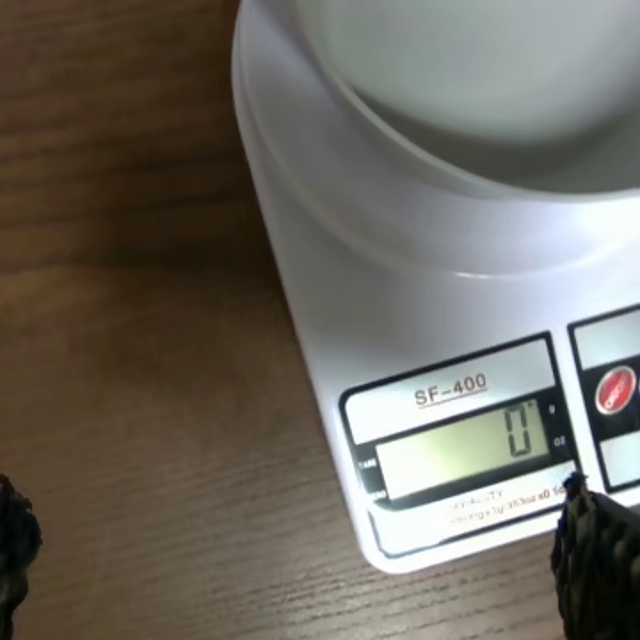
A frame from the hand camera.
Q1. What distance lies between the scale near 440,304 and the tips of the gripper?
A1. The scale near 440,304 is 10 centimetres away.

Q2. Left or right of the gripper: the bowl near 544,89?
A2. Hmm, right.

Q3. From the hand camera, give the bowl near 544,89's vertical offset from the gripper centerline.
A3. 6 centimetres up in the tool frame.

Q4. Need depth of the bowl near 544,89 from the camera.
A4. I'd estimate 16 centimetres.

